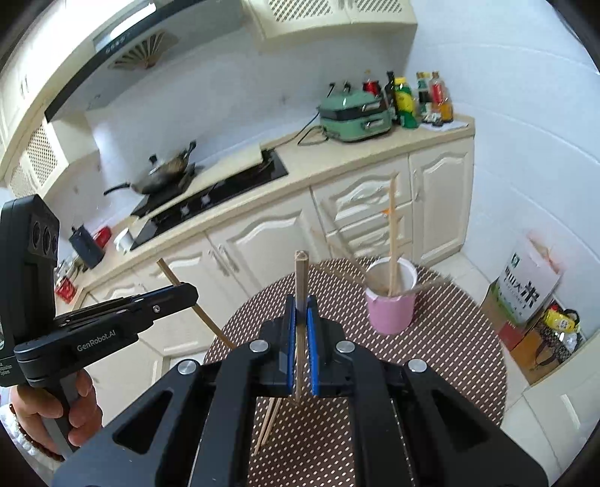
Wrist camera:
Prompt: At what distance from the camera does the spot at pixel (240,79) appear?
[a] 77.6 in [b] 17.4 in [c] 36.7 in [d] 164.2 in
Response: [c]

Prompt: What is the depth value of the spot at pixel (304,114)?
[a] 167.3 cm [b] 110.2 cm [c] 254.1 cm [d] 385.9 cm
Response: [b]

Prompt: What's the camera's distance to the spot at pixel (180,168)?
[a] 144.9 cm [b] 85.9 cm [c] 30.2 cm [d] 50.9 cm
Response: [b]

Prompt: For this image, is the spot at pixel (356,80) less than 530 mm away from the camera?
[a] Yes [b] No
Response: [b]

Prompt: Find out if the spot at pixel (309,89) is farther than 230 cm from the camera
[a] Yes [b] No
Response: [b]

